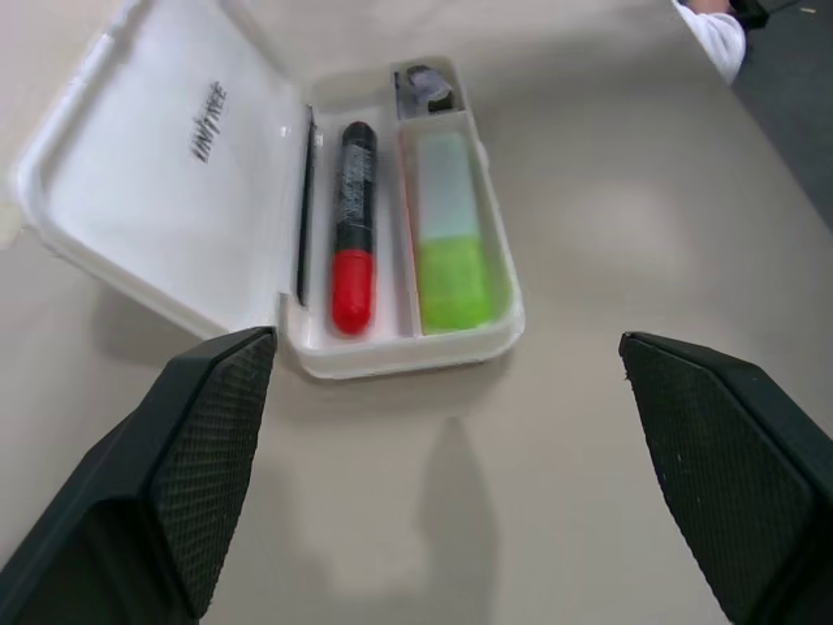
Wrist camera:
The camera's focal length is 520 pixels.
To place the case @ (177,172) at the lime-green marker @ (456,302), would a person move it down or up in the picture?
down
If the robot picked up the red marker @ (354,261), which horizontal direction would it need to carry it to reach the case @ (177,172)?
left
To place the lime-green marker @ (456,302) at the case @ (177,172), which direction across the image would it travel, left or right?
left
